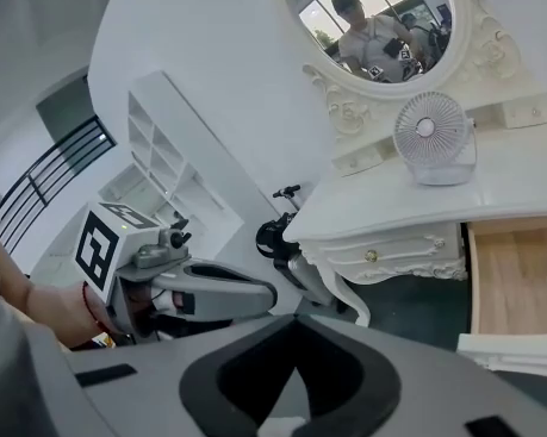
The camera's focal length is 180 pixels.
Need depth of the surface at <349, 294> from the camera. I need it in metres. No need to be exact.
0.72 m
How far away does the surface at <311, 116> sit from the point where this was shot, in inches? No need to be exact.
27 in
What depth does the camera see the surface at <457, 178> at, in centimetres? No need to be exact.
24 cm
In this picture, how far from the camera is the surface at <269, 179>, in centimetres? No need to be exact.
111 cm
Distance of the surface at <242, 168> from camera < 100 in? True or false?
true
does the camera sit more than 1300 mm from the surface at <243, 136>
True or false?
false
